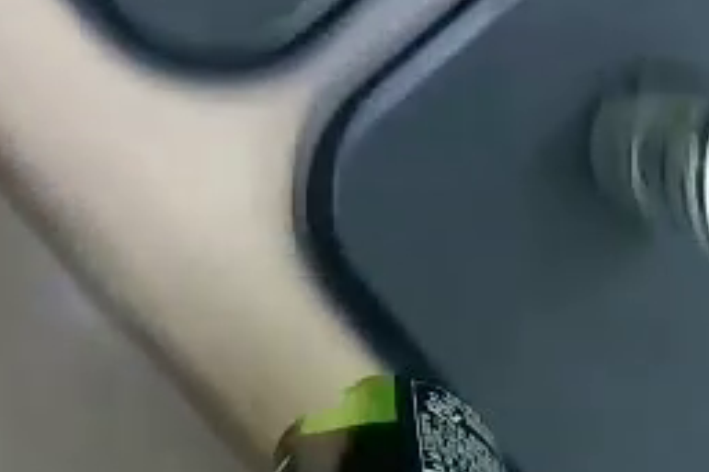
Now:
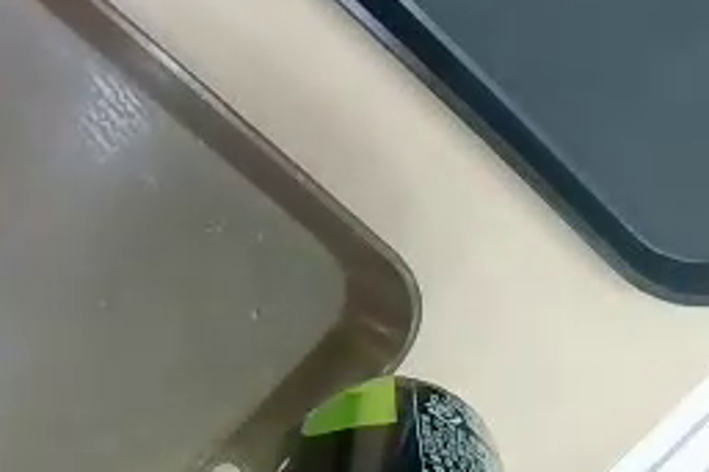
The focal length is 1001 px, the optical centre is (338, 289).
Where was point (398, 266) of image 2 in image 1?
out of view
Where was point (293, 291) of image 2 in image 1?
out of view
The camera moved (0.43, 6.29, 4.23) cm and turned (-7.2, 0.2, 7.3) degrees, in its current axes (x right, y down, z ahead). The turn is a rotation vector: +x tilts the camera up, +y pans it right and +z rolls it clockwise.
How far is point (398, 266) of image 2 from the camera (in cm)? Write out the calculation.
Same point in image 1: out of view, so can't triangulate
Depth by eye ≈ 33.9 cm
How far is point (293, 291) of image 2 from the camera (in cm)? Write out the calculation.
Same point in image 1: out of view, so can't triangulate
Depth by eye ≈ 35.0 cm
